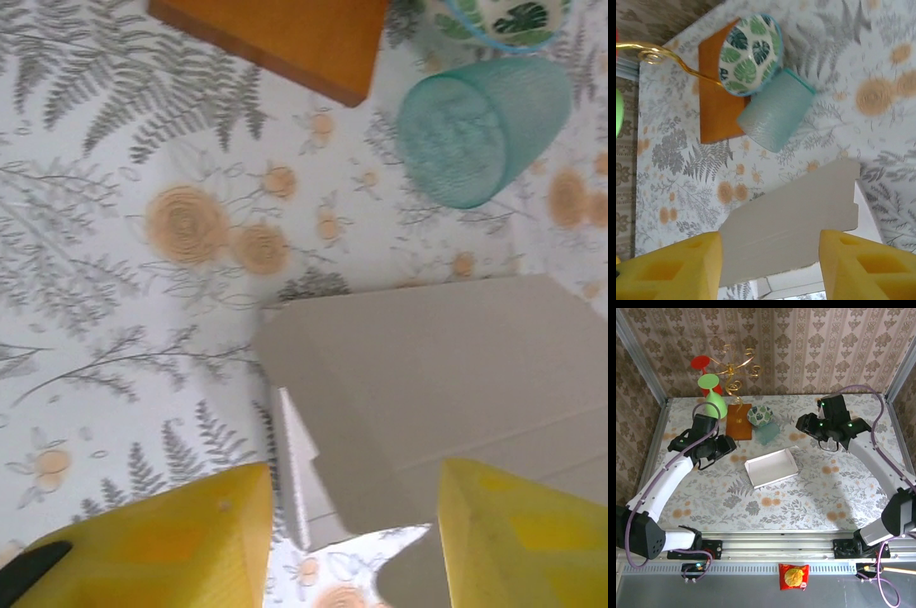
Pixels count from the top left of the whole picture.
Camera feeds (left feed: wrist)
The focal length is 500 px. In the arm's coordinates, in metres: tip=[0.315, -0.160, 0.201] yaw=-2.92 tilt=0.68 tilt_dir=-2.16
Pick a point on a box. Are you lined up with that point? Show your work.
Box: at (495, 380)
Going straight down, the gripper lands at: (174, 372)
Gap right in the image ≈ 0.128 m
Gap up in the image ≈ -0.003 m
Image right, in the arm's axes = (cos(yaw), sin(yaw)) = (cos(-2.92), sin(-2.92)) = (-0.976, -0.220)
Image up, in the arm's axes = (-sin(yaw), cos(yaw)) = (0.220, -0.976)
Move = gap right × image right + gap up × image up = 0.128 × (-0.976, -0.220) + (-0.003) × (0.220, -0.976) = (-0.126, -0.025) m
Goal = tip + move = (0.315, -0.160) + (-0.126, -0.025) = (0.189, -0.185) m
Length of the move = √((-0.126)² + (-0.025)²) = 0.128 m
Lined up (within 0.02 m)? 0.128 ≥ 0.02, so no
